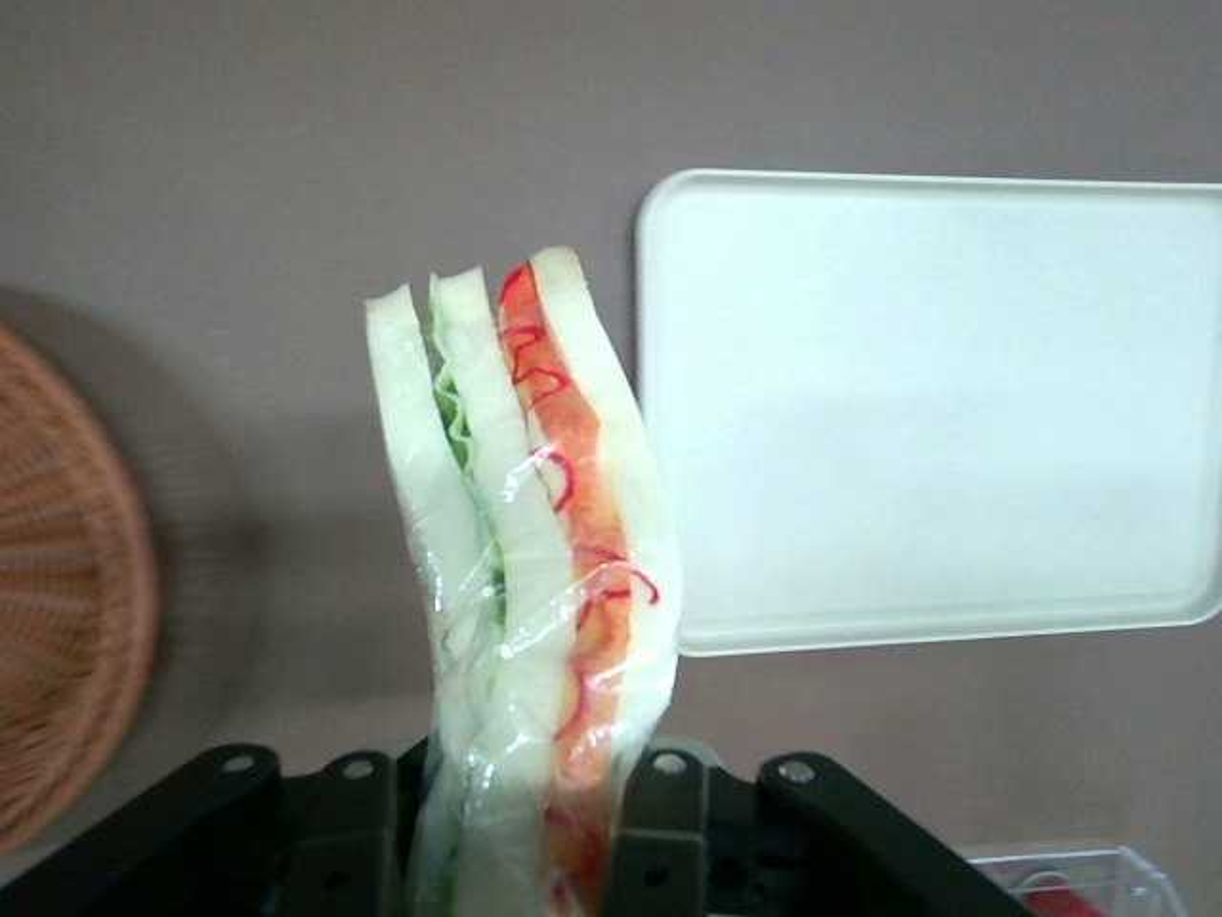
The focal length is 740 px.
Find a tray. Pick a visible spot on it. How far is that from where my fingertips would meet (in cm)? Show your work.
Where the fingertips would meet: at (561, 706), depth: about 16.3 cm
Tray: at (934, 402), depth: about 43.0 cm
Forward = object depth - fingertip depth = 43.0 - 16.3 = 26.7 cm
Right of the fingertips: about 19.8 cm
Down from the fingertips: about -9.1 cm
Straight-line distance = sqrt(forward^2 + right^2 + down^2) = sqrt(26.7^2 + 19.8^2 + (-9.1)^2) = 34.5 cm
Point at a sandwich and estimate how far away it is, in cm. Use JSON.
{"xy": [526, 575], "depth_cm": 12.7}
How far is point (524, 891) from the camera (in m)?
0.105
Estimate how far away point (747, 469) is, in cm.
41.9
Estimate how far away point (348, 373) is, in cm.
38.7
